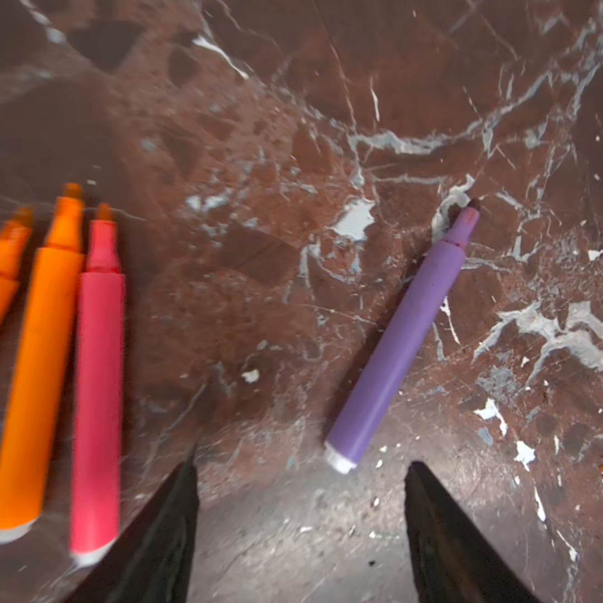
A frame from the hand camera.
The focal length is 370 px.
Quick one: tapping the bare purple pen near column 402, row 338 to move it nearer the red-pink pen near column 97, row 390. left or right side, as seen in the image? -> right
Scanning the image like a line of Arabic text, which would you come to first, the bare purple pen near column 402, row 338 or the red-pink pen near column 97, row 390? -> the bare purple pen
